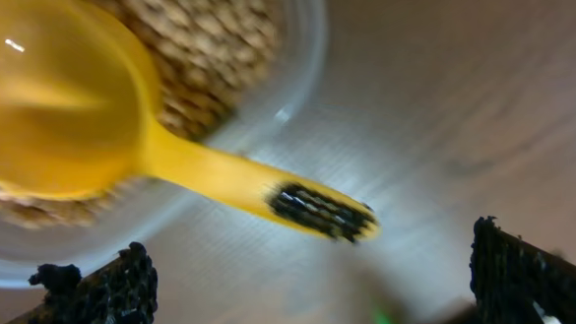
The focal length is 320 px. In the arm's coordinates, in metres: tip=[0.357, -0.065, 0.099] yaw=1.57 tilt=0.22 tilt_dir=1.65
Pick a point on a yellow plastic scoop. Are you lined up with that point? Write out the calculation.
Yellow plastic scoop: at (80, 137)
Where the gripper would land: (283, 212)
Error right in the image ~ -0.072 m
Error up in the image ~ 0.028 m
Image right, in the arm's axes = (cos(yaw), sin(yaw)) = (cos(1.57), sin(1.57)) = (0.001, 1.000)
Image up, in the arm's axes = (-sin(yaw), cos(yaw)) = (-1.000, 0.001)
Move = error right * image right + error up * image up = -0.072 * (0.001, 1.000) + 0.028 * (-1.000, 0.001) = (-0.028, -0.072) m
Goal = tip + move = (0.357, -0.065) + (-0.028, -0.072) = (0.329, -0.137) m
Distance to move = sqrt((-0.028)**2 + (-0.072)**2) = 0.077 m
Lined up (within 0.02 m)? 0.077 >= 0.02, so no
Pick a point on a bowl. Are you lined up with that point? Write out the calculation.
Bowl: at (58, 245)
Where the gripper would land: (283, 212)
Error right in the image ~ -0.086 m
Error up in the image ~ -0.012 m
Image right, in the arm's axes = (cos(yaw), sin(yaw)) = (cos(1.57), sin(1.57)) = (0.001, 1.000)
Image up, in the arm's axes = (-sin(yaw), cos(yaw)) = (-1.000, 0.001)
Move = error right * image right + error up * image up = -0.086 * (0.001, 1.000) + (-0.012) * (-1.000, 0.001) = (0.012, -0.086) m
Goal = tip + move = (0.357, -0.065) + (0.012, -0.086) = (0.369, -0.151) m
Distance to move = sqrt(0.012**2 + (-0.086)**2) = 0.087 m
Lined up (within 0.02 m)? 0.087 >= 0.02, so no
